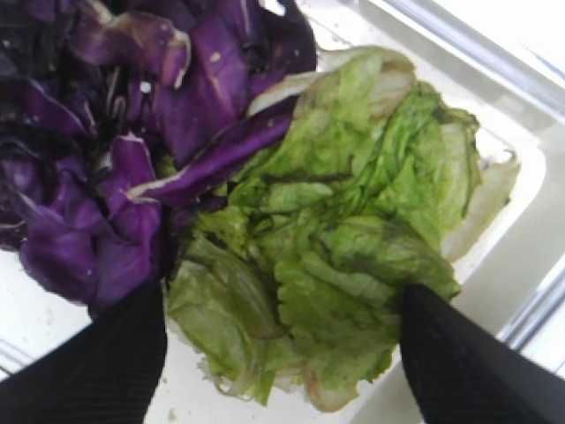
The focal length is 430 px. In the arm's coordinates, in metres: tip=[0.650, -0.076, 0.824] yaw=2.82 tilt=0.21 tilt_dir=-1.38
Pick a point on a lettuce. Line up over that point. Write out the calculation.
Lettuce: at (352, 238)
Going straight down, the gripper lands at: (285, 314)
Gap right in the image: about 0.017 m
Gap up in the image: about 0.024 m
Image right, in the arm's axes = (cos(yaw), sin(yaw)) = (cos(2.82), sin(2.82)) = (-0.949, 0.316)
Image up, in the arm's axes = (-sin(yaw), cos(yaw)) = (-0.316, -0.949)
Move = gap right * image right + gap up * image up = 0.017 * (-0.949, 0.316) + 0.024 * (-0.316, -0.949) = (-0.024, -0.017) m
New position = tip + move = (0.650, -0.076) + (-0.024, -0.017) = (0.626, -0.093) m
Length of the move = sqrt((-0.024)^2 + (-0.017)^2) = 0.029 m
Already lined up (within 0.02 m)? 0.029 >= 0.02, so no
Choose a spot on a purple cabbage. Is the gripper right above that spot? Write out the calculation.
Purple cabbage: at (98, 132)
Going straight down, the gripper lands at: (285, 314)
Gap right in the image: about -0.058 m
Gap up in the image: about 0.049 m
Image right, in the arm's axes = (cos(yaw), sin(yaw)) = (cos(2.82), sin(2.82)) = (-0.949, 0.316)
Image up, in the arm's axes = (-sin(yaw), cos(yaw)) = (-0.316, -0.949)
Move = gap right * image right + gap up * image up = -0.058 * (-0.949, 0.316) + 0.049 * (-0.316, -0.949) = (0.040, -0.065) m
New position = tip + move = (0.650, -0.076) + (0.040, -0.065) = (0.690, -0.141) m
Length of the move = sqrt(0.040^2 + (-0.065)^2) = 0.076 m
Lined up (within 0.02 m)? 0.076 >= 0.02, so no
